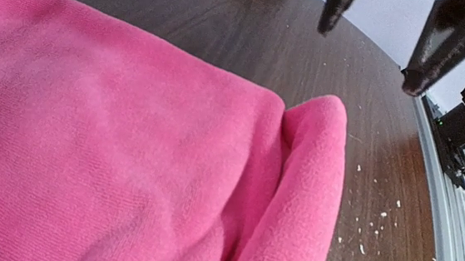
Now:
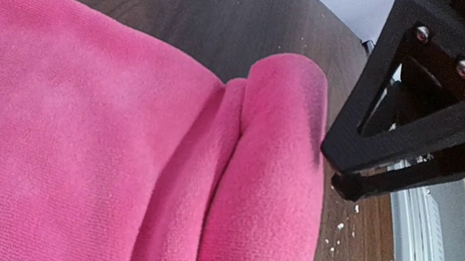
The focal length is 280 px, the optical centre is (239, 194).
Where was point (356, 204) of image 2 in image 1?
[398, 199]
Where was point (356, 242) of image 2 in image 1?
[398, 232]
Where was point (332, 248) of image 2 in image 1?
[376, 231]
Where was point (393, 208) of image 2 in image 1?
[434, 211]
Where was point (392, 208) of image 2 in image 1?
[432, 211]
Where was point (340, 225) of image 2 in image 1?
[383, 214]
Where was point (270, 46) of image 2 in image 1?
[317, 62]
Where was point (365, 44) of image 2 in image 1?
[404, 70]
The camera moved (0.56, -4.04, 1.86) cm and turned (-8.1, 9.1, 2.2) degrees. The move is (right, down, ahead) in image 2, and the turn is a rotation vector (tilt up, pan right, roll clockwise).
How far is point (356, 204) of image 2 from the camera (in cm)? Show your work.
Same point in image 1: (398, 199)
Lens distortion: too large to triangulate
Depth ~ 21.7 cm
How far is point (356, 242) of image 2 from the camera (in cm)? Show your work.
Same point in image 1: (398, 232)
Lens distortion: too large to triangulate
Depth ~ 20.0 cm
